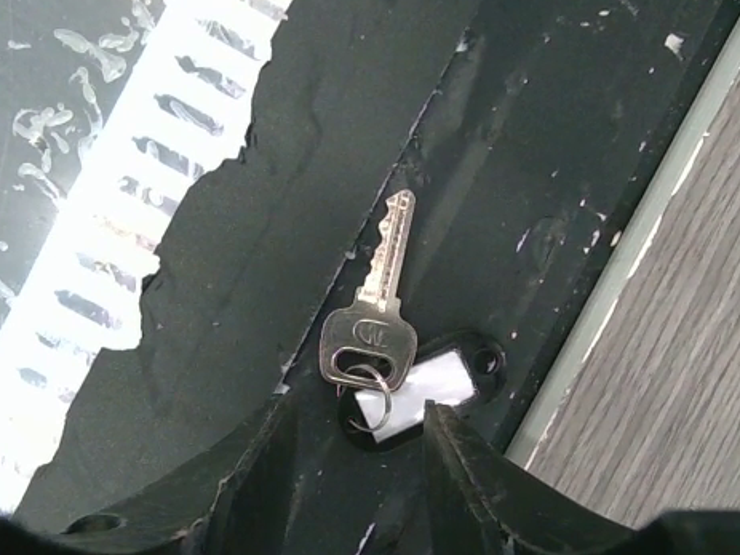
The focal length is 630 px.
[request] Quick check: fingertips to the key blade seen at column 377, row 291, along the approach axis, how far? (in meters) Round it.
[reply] 0.03
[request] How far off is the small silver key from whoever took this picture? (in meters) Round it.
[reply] 0.16
